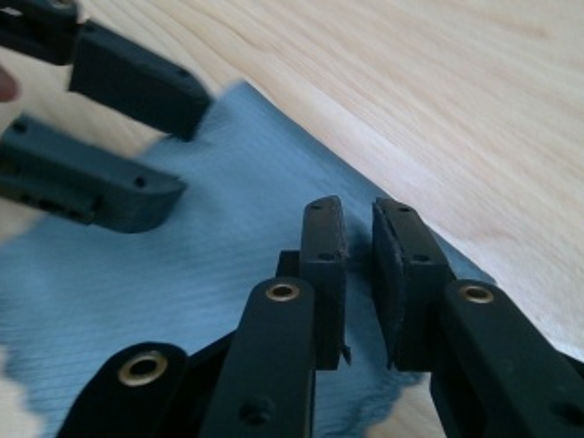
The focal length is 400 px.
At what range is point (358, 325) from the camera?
103 millimetres

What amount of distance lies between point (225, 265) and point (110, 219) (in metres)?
0.036

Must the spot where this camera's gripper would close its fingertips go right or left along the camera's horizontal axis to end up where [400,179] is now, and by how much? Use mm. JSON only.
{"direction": "right", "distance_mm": 22}

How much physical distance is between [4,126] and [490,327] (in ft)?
0.686

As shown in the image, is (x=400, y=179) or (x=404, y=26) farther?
(x=404, y=26)

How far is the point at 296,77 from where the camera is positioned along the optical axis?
17.5cm

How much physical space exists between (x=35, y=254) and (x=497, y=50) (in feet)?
0.662

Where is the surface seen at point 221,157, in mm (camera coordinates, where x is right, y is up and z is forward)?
(-26, 23, 154)

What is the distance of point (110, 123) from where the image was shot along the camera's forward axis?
0.176 m

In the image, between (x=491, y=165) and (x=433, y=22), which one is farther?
(x=433, y=22)

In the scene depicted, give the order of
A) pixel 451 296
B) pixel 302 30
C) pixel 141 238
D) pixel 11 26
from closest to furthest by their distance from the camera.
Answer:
pixel 451 296 → pixel 11 26 → pixel 141 238 → pixel 302 30

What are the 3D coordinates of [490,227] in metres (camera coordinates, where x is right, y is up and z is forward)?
(0.066, -0.003, 0.127)

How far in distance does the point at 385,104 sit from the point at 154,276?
110mm

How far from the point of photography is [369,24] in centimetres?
18.6

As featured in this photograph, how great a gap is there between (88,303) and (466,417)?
0.122 meters

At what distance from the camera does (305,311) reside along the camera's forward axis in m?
0.065

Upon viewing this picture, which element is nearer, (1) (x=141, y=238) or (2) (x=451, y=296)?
(2) (x=451, y=296)

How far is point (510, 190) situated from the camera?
0.436ft

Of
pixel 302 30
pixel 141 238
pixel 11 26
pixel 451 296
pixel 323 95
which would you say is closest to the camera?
pixel 451 296

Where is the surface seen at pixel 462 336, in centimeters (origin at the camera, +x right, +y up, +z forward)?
(2.7, -1.8, 5.9)

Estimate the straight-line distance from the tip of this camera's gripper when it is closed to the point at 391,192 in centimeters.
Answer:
3.8

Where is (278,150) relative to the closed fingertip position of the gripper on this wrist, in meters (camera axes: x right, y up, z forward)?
(-0.023, 0.033, 0.034)

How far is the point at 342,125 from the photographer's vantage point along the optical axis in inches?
6.21

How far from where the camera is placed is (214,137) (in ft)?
0.525

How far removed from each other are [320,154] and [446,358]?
9.5 centimetres

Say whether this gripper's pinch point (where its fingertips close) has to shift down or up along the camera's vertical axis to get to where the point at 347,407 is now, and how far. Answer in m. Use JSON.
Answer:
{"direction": "down", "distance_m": 0.043}

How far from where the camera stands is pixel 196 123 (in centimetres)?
13.8
